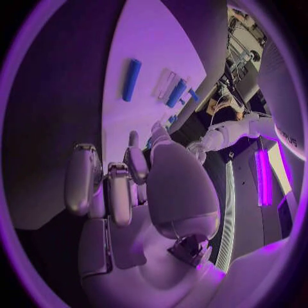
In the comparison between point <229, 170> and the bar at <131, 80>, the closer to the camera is the bar at <131, 80>.
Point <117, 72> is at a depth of 9 cm.
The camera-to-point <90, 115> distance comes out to 10 cm.
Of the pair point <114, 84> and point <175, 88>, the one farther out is point <175, 88>.
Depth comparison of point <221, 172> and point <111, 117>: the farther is point <221, 172>.
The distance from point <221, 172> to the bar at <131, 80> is 312 cm.
